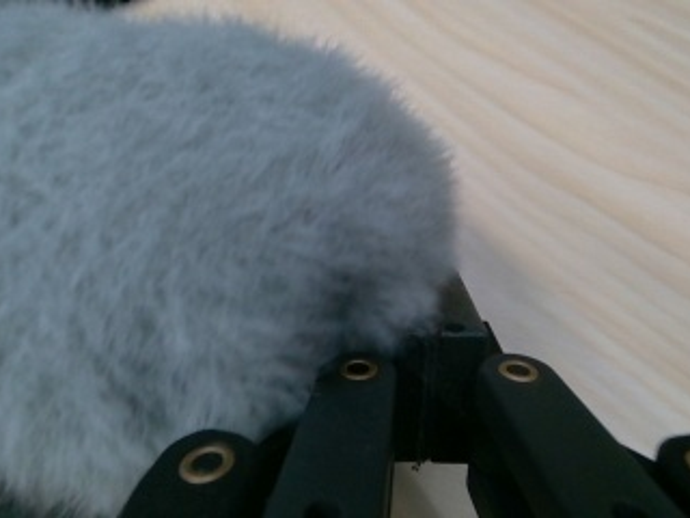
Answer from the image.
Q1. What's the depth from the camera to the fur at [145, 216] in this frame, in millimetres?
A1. The camera is 71 millimetres from the fur at [145, 216].

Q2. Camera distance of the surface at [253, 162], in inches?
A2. Around 3.0 inches.

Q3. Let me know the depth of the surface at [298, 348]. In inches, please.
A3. I'd say 2.8 inches.

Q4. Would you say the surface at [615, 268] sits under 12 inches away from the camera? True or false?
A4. true

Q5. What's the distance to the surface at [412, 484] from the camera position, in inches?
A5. Looks like 3.4 inches.

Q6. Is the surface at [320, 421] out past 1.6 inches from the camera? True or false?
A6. true

